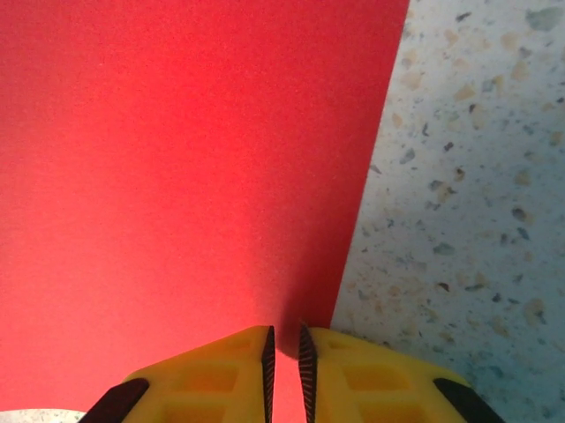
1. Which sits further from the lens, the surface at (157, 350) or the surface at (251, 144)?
surface at (157, 350)
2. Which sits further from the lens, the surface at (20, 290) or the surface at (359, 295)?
surface at (20, 290)
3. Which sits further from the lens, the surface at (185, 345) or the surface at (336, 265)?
surface at (185, 345)
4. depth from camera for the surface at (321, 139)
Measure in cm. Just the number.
7.6
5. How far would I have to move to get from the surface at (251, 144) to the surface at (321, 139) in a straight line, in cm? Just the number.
1.7
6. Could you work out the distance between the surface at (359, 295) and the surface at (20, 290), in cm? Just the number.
12.7
